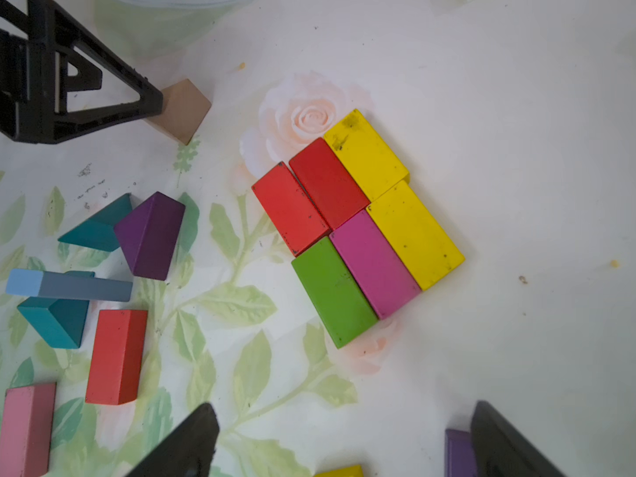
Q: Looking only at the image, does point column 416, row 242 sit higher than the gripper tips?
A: yes
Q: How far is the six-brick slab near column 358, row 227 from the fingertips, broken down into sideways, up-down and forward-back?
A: 0.8 cm to the right; 1.4 cm up; 11.0 cm forward
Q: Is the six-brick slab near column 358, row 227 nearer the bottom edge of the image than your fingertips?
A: no
